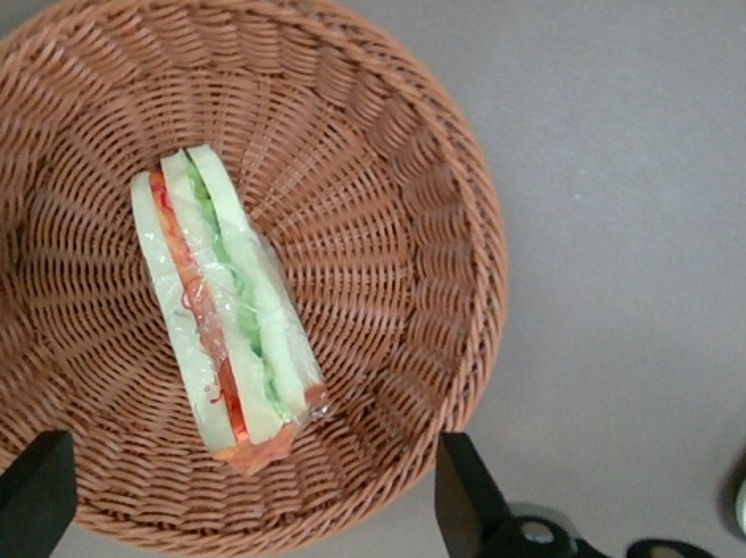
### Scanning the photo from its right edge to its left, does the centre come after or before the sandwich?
Before

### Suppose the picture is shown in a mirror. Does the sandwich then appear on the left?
No

